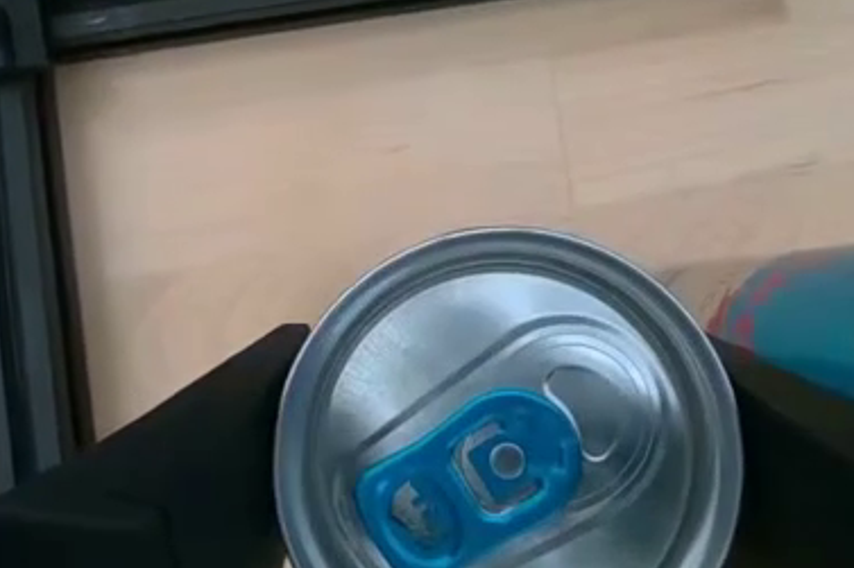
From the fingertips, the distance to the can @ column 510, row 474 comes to 3 cm.
